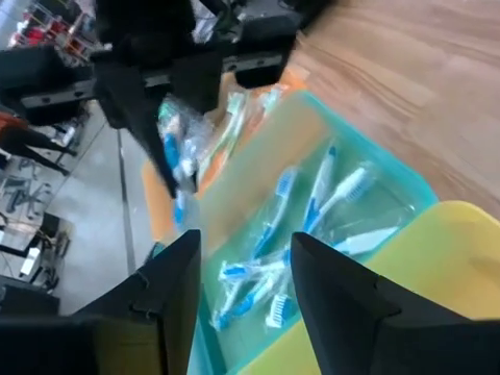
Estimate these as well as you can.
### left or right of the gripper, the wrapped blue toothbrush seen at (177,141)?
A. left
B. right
A.

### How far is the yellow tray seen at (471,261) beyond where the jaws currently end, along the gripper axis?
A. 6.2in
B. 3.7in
B.

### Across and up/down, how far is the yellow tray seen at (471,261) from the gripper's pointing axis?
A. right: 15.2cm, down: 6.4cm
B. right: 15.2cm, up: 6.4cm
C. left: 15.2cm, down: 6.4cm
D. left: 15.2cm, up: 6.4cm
A.

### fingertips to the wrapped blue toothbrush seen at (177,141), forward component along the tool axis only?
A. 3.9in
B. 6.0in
A.

